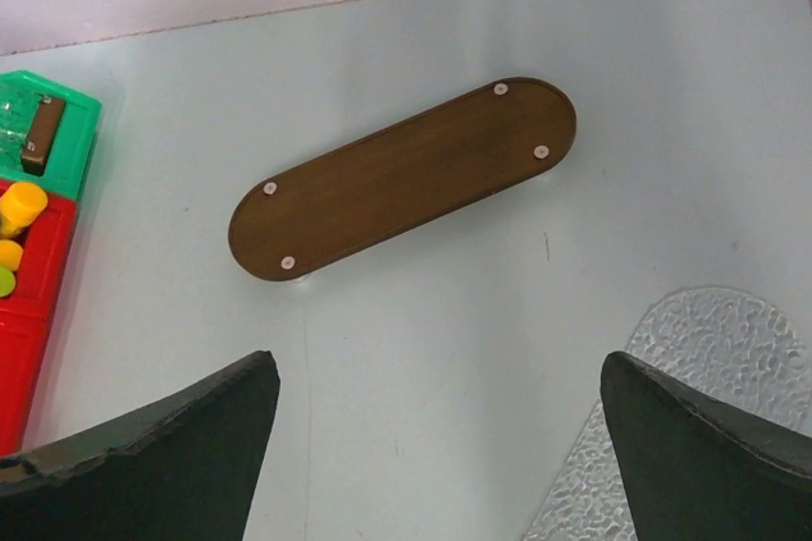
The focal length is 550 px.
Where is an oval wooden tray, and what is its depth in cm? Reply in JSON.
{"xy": [492, 137], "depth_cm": 45.3}
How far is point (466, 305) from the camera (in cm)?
43.0
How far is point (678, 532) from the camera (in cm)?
10.3
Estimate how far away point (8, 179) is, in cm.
47.9
